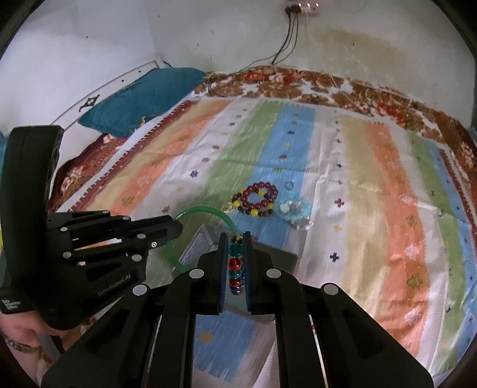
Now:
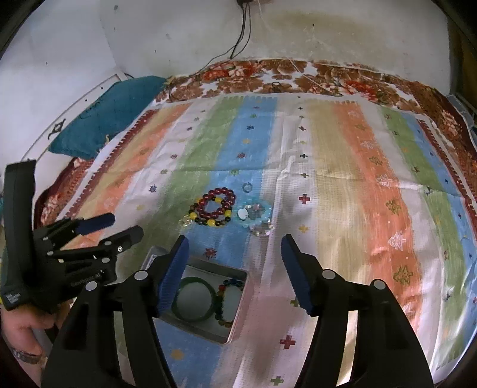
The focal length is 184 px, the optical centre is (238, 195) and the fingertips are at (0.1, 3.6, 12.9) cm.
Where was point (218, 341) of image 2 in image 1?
[256, 321]
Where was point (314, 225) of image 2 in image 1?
[346, 227]
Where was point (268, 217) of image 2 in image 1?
[307, 214]
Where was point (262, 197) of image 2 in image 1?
[302, 196]
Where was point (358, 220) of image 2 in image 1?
[382, 228]
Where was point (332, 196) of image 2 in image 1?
[362, 205]
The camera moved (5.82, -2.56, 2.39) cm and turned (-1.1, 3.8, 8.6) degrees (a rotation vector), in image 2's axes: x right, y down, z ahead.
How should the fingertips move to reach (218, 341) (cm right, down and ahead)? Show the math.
In image 1: (256, 321)
Lens distortion: too large to triangulate
Depth ≈ 14.6 cm
Right of the camera ≈ -2.1 cm
Down from the camera ≈ 15.3 cm
Offset = (right, down, depth) - fingertips = (-2.1, 15.3, 14.6) - (0.1, 3.6, 12.9) = (-2.2, 11.7, 1.7) cm
Is that point where the fingertips would close? no
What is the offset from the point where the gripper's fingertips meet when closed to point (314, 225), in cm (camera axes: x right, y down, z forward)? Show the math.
In image 1: (346, 227)
Lens distortion: too large to triangulate
Depth ≈ 27.4 cm
Right of the camera ≈ 12.3 cm
Down from the camera ≈ 4.9 cm
Offset = (right, down, depth) - fingertips = (12.3, 4.9, 27.4) - (0.1, 3.6, 12.9) = (12.2, 1.3, 14.5) cm
Is that point where the fingertips would close? no
